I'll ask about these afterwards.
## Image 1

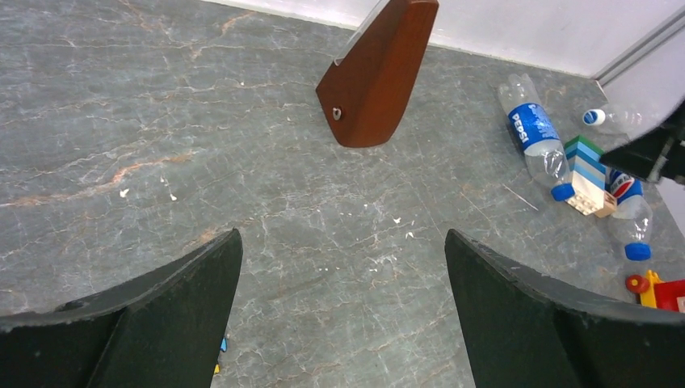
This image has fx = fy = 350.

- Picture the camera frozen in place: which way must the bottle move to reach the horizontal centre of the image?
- Left.
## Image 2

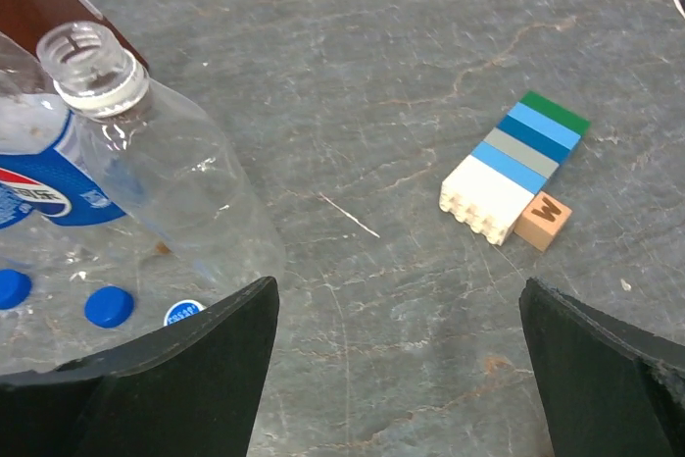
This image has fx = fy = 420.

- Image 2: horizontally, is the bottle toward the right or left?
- Left.
